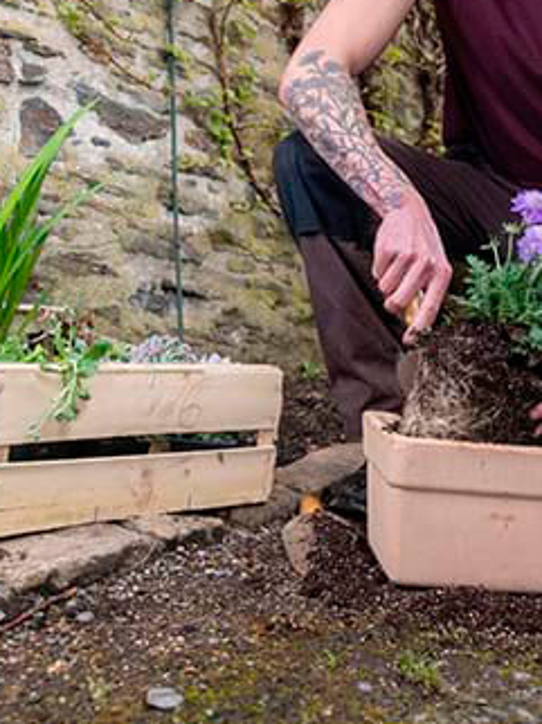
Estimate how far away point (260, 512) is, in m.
1.830
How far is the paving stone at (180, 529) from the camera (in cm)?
162.5
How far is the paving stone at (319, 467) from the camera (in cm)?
211.1
